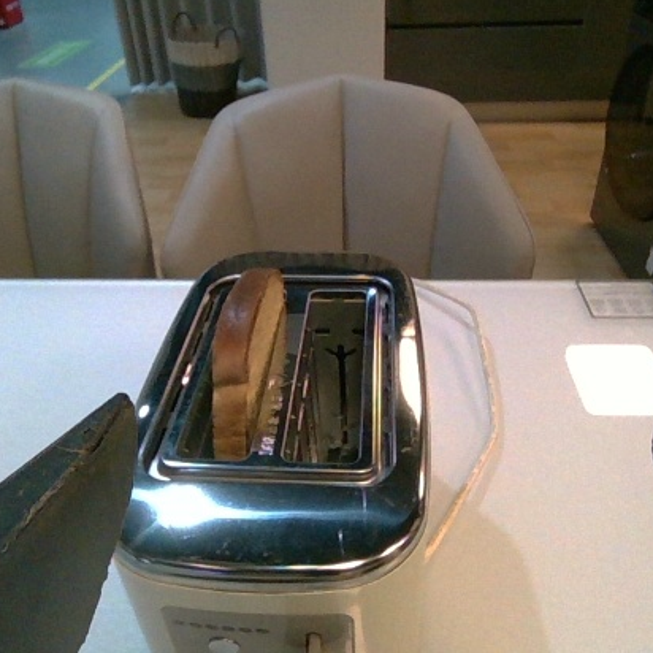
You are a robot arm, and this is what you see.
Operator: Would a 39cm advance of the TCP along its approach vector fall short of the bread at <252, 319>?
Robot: No.
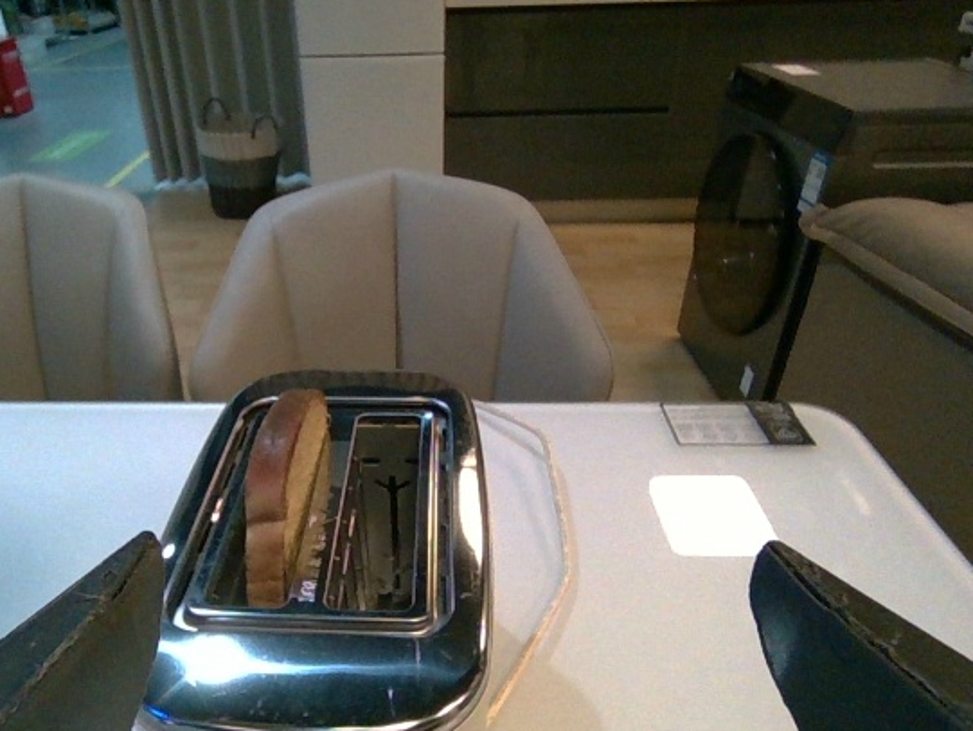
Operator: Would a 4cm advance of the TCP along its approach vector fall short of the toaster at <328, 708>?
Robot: Yes.
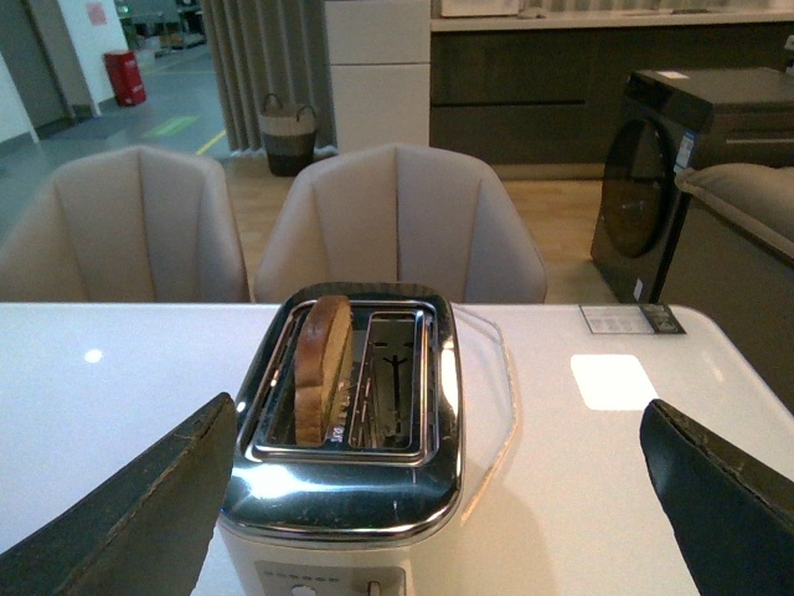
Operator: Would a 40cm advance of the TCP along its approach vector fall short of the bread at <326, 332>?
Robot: No.
